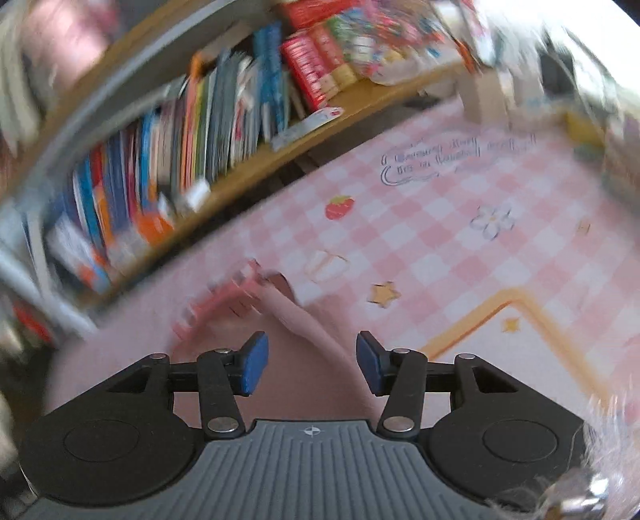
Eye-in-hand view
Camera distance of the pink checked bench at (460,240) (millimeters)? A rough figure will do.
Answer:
236 millimetres
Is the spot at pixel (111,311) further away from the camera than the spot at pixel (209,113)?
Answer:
yep
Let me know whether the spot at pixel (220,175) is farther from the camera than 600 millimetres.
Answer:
nope
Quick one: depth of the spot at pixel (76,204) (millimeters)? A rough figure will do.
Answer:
413 millimetres
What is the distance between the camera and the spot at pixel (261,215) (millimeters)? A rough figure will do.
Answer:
415 millimetres
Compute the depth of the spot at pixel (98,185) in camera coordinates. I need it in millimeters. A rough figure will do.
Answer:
416 millimetres
